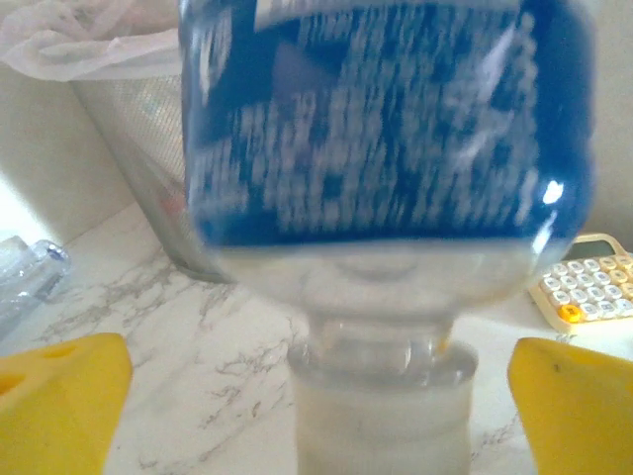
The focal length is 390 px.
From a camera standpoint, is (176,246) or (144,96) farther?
(176,246)

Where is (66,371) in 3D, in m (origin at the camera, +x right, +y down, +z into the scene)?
(-0.048, 0.026, 0.074)

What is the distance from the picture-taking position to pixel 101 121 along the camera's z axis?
0.350 m

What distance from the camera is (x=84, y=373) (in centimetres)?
7.8

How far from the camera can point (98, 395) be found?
0.275 ft

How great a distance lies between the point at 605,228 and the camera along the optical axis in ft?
1.746

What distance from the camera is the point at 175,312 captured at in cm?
45.6

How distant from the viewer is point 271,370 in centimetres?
39.5

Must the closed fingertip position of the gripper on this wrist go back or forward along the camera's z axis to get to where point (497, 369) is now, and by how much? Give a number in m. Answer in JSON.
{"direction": "forward", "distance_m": 0.284}

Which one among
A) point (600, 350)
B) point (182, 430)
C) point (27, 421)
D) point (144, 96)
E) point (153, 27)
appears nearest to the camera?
point (27, 421)

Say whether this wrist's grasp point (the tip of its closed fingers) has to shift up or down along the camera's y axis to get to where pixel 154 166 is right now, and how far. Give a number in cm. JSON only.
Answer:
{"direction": "up", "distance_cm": 9.4}

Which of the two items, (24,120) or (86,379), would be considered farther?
(24,120)

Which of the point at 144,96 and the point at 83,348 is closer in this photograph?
the point at 83,348

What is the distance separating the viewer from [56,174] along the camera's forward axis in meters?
0.510

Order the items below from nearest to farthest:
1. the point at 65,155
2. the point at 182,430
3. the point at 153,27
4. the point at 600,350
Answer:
the point at 182,430
the point at 600,350
the point at 153,27
the point at 65,155

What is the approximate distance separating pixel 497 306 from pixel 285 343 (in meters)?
0.240

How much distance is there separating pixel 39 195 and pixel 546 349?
23.39 inches

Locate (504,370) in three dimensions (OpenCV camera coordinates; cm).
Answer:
(18.6, 13.2, 37.8)

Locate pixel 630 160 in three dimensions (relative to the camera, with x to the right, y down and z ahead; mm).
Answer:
(389, -93, 473)

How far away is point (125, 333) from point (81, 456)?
0.402m

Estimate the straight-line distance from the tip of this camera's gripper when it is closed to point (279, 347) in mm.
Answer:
333

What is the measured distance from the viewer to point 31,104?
0.455 meters

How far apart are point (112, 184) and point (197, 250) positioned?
0.759 feet

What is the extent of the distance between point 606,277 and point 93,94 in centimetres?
54.3

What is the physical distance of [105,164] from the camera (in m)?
0.556

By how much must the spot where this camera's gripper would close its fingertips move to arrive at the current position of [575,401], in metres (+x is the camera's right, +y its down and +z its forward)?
(0.049, 0.002, -0.022)
